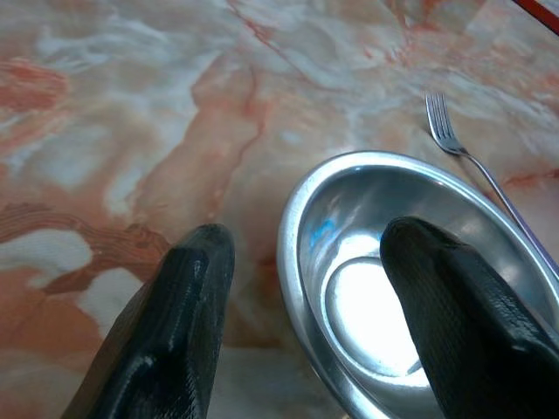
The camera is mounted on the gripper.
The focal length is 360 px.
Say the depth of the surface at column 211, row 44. 0.261 m
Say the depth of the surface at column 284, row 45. 0.289 m
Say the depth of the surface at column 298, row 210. 0.126 m
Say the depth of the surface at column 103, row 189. 0.163 m
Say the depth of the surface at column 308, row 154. 0.216 m
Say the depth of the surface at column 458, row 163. 0.255 m
